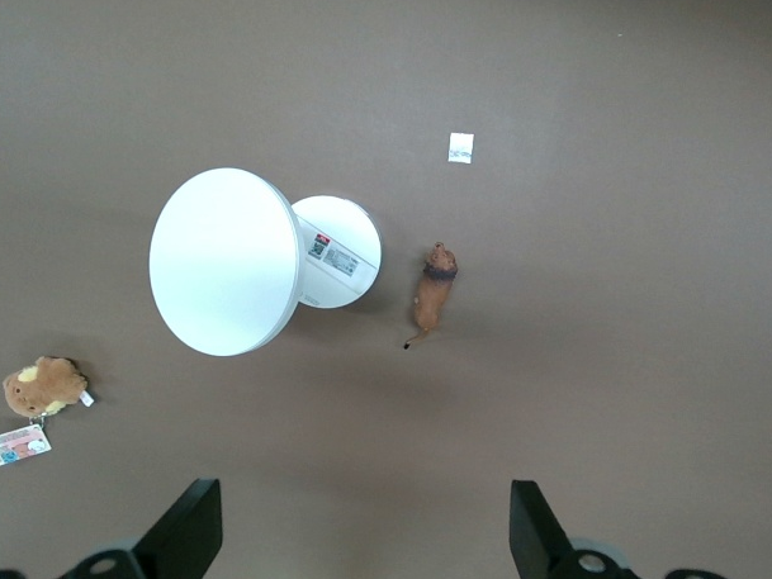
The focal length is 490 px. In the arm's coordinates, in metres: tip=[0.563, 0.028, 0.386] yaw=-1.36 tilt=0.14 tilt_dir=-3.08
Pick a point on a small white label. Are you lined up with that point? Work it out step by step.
Small white label: pixel (460, 148)
Where the gripper would land: (396, 281)
Offset right in the image: about 0.071 m
Offset up in the image: about 0.141 m
Image right, in the arm's axes = (cos(yaw), sin(yaw)) = (cos(-1.36), sin(-1.36)) = (0.209, -0.978)
Image up, in the arm's axes = (-sin(yaw), cos(yaw)) = (0.978, 0.209)
Move = offset right * image right + offset up * image up = 0.071 * (0.209, -0.978) + 0.141 * (0.978, 0.209) = (0.153, -0.040) m
New position = tip + move = (0.563, 0.028) + (0.153, -0.040) = (0.716, -0.012) m
Length of the move = sqrt(0.153^2 + (-0.040)^2) = 0.158 m
Lined up (within 0.02 m)? 0.158 >= 0.02, so no
